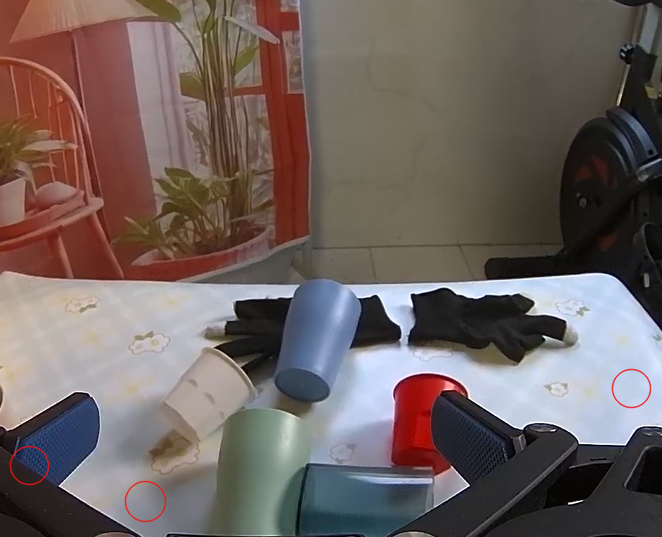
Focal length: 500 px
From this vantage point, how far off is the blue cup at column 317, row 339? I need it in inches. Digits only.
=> 18.3
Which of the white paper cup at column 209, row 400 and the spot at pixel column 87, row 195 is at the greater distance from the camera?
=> spot at pixel column 87, row 195
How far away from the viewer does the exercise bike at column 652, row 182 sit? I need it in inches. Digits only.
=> 38.4
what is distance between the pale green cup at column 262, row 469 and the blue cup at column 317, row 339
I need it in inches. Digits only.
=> 6.0
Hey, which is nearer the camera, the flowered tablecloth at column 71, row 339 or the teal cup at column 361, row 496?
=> teal cup
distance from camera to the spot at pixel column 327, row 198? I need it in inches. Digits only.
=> 59.9
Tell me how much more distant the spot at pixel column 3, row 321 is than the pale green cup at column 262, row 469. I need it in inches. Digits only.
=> 8.9
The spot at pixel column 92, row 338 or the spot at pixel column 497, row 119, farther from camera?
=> spot at pixel column 497, row 119
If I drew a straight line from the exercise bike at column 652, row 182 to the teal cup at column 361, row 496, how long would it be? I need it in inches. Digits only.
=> 40.2
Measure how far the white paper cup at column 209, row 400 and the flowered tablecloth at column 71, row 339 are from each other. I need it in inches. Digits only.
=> 9.3
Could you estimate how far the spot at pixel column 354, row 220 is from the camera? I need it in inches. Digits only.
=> 61.8
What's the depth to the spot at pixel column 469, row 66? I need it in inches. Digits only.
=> 52.3
